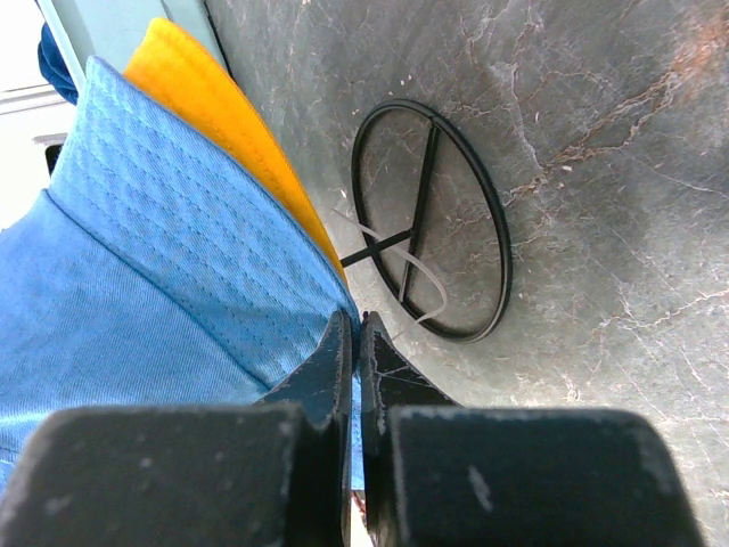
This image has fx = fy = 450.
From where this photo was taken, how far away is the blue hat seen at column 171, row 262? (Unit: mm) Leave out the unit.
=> 139
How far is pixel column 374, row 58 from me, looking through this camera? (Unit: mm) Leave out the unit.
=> 237
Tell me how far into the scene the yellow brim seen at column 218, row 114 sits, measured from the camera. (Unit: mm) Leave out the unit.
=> 135
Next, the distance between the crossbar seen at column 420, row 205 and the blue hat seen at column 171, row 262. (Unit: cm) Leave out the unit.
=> 14.7
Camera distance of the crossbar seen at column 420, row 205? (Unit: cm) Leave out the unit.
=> 24.9
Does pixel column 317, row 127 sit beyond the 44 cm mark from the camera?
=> no
